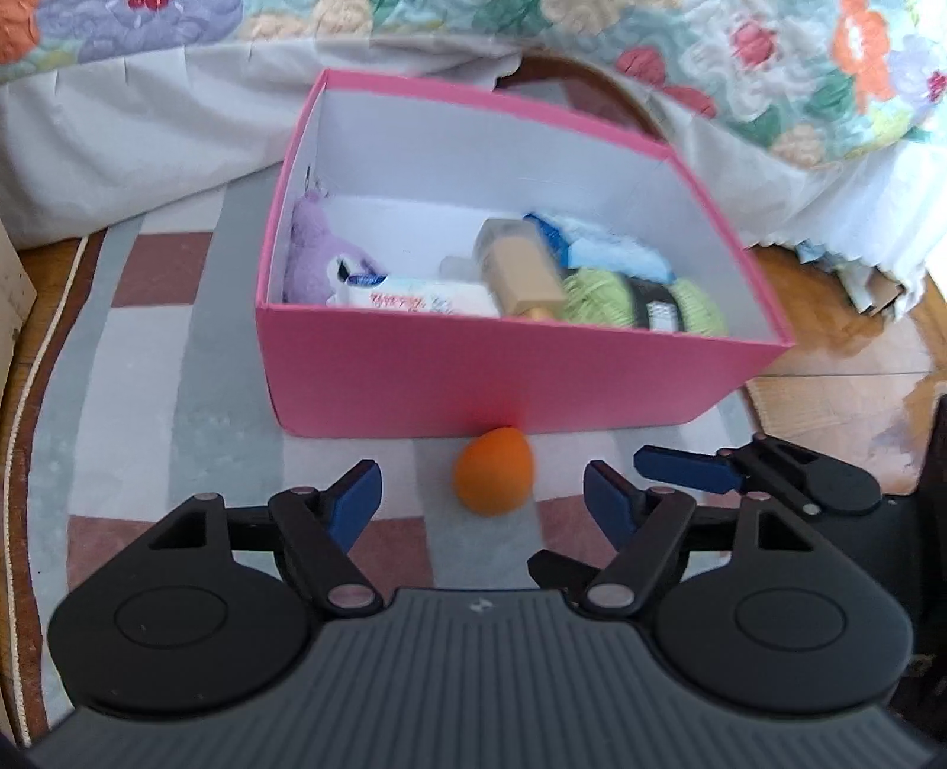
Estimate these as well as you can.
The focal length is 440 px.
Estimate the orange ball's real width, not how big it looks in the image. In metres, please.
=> 0.043
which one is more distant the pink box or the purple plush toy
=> pink box
